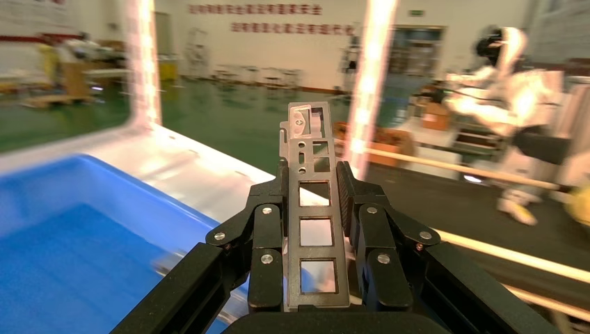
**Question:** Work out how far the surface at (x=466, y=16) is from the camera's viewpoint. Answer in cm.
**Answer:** About 460.1 cm.

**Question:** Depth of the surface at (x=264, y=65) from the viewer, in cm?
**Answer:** About 587.4 cm.

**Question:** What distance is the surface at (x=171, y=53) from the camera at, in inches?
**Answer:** About 245.0 in.

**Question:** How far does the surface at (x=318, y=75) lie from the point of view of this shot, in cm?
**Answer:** About 569.7 cm.

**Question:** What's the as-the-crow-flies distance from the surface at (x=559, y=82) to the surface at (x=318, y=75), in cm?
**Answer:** About 458.4 cm.

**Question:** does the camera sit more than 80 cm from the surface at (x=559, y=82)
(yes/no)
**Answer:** Yes.

